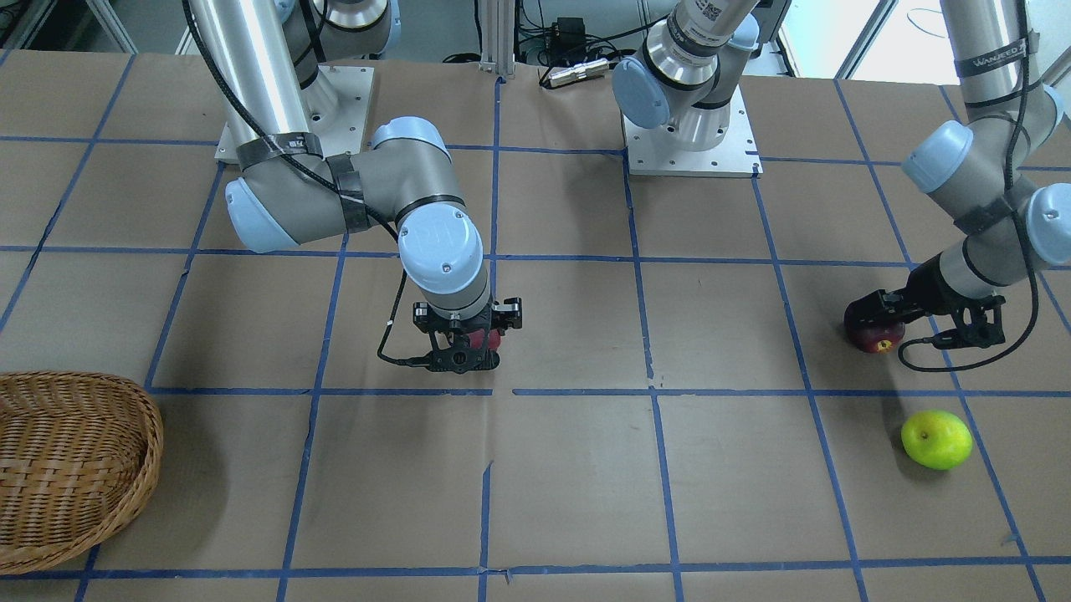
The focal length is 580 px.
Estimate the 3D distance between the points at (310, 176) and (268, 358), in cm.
40.3
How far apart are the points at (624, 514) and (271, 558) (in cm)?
45.3
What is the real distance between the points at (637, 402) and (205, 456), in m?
0.603
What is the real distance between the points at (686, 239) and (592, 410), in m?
0.360
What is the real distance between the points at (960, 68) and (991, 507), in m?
0.584
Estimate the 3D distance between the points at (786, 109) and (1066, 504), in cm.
80.1
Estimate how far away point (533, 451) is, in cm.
81.3
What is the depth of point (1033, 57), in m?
0.653
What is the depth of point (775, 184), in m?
1.082
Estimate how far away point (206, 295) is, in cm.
90.8
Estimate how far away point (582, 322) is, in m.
0.915
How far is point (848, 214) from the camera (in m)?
1.050
